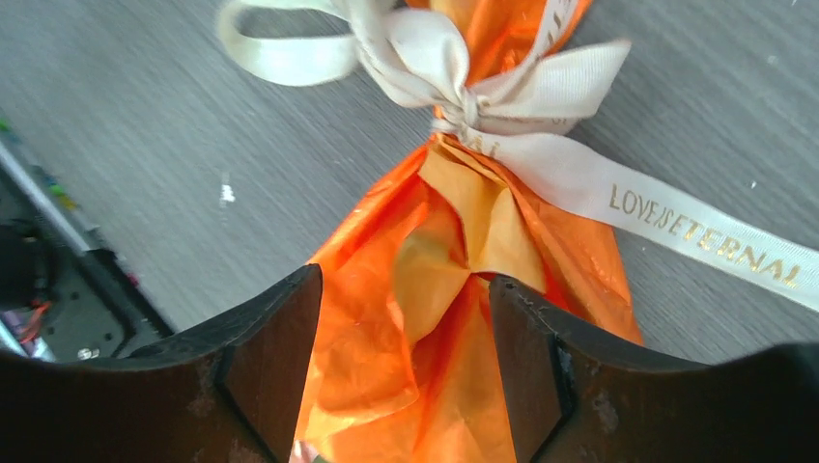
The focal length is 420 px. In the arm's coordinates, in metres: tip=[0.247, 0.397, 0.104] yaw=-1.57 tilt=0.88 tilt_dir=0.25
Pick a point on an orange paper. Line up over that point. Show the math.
Orange paper: at (447, 226)
Going straight down, the gripper lands at: (450, 257)
Error right in the image ~ 0.014 m
Error up in the image ~ 0.019 m
Image right, in the arm's axes = (cos(yaw), sin(yaw)) = (cos(-1.57), sin(-1.57)) = (0.001, -1.000)
Image up, in the arm's axes = (-sin(yaw), cos(yaw)) = (1.000, 0.001)
Move = error right * image right + error up * image up = 0.014 * (0.001, -1.000) + 0.019 * (1.000, 0.001) = (0.019, -0.014) m
New position = tip + move = (0.247, 0.397) + (0.019, -0.014) = (0.266, 0.383) m
Distance to move = sqrt(0.019**2 + (-0.014)**2) = 0.024 m
Lined up already (within 0.02 m)? 0.024 >= 0.02, so no
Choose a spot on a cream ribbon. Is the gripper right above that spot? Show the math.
Cream ribbon: at (510, 116)
Going straight down, the gripper lands at: (450, 257)
Error right in the image ~ 0.036 m
Error up in the image ~ 0.059 m
Image right, in the arm's axes = (cos(yaw), sin(yaw)) = (cos(-1.57), sin(-1.57)) = (0.001, -1.000)
Image up, in the arm's axes = (-sin(yaw), cos(yaw)) = (1.000, 0.001)
Move = error right * image right + error up * image up = 0.036 * (0.001, -1.000) + 0.059 * (1.000, 0.001) = (0.059, -0.036) m
New position = tip + move = (0.247, 0.397) + (0.059, -0.036) = (0.306, 0.361) m
Distance to move = sqrt(0.059**2 + (-0.036)**2) = 0.069 m
Lined up (within 0.02 m)? 0.069 >= 0.02, so no
